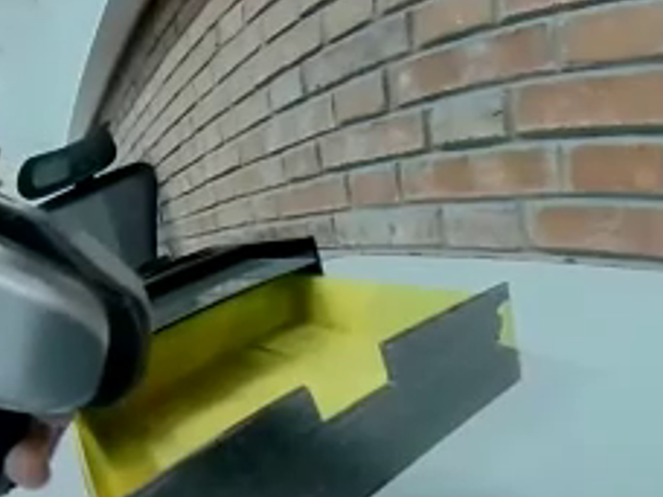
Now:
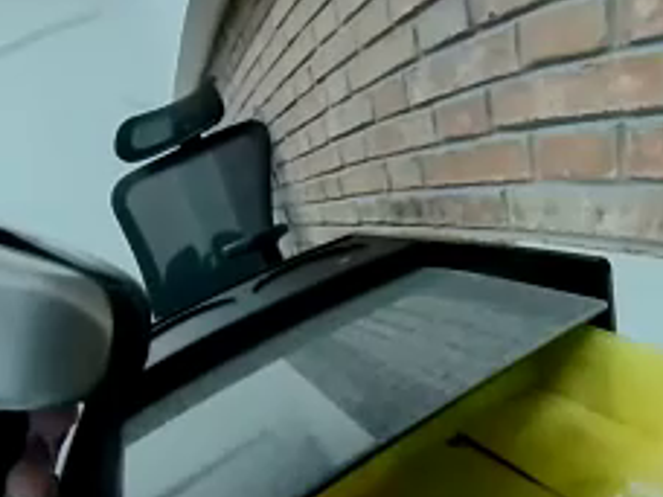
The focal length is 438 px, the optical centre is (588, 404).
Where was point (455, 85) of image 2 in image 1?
[296, 138]
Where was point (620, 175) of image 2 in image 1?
[401, 200]
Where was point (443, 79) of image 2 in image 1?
[288, 134]
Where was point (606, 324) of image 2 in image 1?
[319, 272]
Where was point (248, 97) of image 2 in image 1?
[138, 140]
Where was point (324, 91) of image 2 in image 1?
[202, 139]
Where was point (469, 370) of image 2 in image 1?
[238, 289]
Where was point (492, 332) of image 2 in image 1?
[257, 278]
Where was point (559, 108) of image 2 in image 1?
[361, 154]
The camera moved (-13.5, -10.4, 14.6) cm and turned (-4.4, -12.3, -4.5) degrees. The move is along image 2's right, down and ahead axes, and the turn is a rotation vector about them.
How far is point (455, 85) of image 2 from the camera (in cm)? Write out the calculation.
In image 1: (296, 138)
Lens distortion: too large to triangulate
Depth ≈ 44.3 cm
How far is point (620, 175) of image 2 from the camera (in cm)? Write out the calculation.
In image 1: (401, 200)
Lens distortion: too large to triangulate
Depth ≈ 37.7 cm
